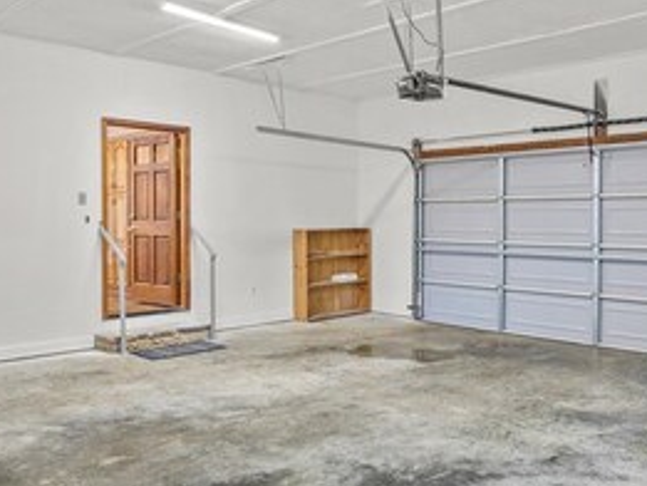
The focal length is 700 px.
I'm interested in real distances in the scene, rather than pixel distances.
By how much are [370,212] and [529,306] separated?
2717 millimetres

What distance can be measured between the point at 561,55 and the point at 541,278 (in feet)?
8.02

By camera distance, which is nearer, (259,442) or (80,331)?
(259,442)

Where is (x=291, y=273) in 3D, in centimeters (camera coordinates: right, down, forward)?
(-39, 40, 911)

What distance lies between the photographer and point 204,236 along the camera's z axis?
8.21 meters

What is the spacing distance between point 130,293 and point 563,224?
5.19 metres

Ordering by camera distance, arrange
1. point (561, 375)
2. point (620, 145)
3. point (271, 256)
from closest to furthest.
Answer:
point (561, 375) < point (620, 145) < point (271, 256)

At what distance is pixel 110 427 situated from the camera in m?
4.45

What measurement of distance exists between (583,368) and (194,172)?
470 centimetres

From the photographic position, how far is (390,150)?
29.4 feet

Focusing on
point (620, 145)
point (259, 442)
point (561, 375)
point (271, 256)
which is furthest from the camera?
point (271, 256)

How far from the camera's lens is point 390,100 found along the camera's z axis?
9336mm

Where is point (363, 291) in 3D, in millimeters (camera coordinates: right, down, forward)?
(581, 667, 9696)

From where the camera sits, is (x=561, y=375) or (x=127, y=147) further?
(x=127, y=147)

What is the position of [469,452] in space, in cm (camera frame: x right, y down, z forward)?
(83, 118, 390)

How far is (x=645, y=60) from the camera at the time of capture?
6.89 meters

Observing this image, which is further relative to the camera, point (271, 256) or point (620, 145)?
point (271, 256)

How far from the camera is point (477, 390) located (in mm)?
5347

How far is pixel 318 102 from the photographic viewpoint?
931 centimetres

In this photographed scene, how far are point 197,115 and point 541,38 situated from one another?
3.88 meters

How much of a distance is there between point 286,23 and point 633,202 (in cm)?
389

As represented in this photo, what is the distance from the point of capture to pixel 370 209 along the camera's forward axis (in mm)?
9717

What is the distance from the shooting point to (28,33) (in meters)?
6.59
